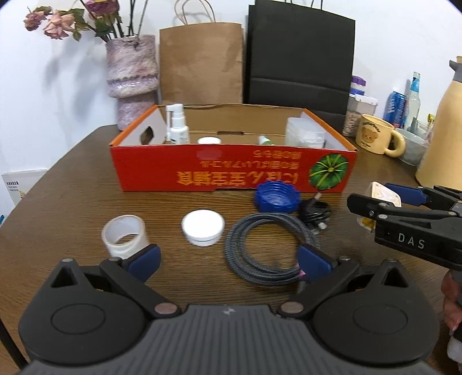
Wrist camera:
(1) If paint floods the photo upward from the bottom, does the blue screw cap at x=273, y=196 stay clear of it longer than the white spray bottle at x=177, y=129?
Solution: No
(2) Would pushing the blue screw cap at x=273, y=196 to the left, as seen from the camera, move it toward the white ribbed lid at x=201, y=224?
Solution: Yes
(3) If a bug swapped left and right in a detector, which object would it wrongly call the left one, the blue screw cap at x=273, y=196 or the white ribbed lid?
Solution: The blue screw cap
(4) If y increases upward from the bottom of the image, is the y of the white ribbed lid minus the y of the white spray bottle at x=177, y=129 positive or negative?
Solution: Negative
